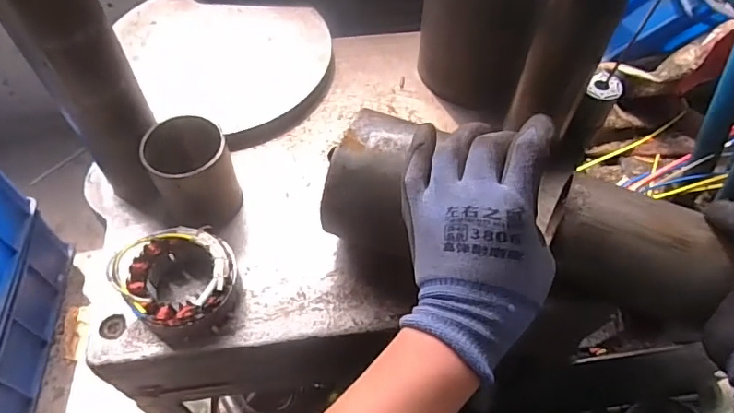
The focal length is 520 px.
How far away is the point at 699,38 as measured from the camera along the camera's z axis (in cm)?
65.5

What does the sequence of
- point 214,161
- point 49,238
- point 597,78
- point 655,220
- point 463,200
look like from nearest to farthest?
1. point 463,200
2. point 655,220
3. point 214,161
4. point 597,78
5. point 49,238

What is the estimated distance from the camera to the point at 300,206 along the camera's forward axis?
1.675ft

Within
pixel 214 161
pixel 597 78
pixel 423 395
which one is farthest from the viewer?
pixel 597 78

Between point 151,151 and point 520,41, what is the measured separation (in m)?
0.342

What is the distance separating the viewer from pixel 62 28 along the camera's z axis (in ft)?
1.168

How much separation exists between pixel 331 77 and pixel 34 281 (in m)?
0.636

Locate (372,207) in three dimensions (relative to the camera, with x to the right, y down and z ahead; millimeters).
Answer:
(5, 1, 412)

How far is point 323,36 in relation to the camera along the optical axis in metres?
0.618

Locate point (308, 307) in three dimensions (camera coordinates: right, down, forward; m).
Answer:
(-0.050, 0.087, 0.448)

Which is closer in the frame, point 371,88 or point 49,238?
point 371,88

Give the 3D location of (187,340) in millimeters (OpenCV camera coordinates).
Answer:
(-150, 112, 435)

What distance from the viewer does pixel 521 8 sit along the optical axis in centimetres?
46.1

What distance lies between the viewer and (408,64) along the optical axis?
621 mm

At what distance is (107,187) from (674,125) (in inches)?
27.40

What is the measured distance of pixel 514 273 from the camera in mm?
330

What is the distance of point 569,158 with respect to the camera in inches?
20.88

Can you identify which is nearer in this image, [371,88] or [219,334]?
[219,334]

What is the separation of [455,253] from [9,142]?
1161mm

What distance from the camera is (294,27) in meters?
0.633

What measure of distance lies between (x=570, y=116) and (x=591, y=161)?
0.206m

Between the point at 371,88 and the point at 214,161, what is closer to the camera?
the point at 214,161

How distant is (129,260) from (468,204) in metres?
0.280
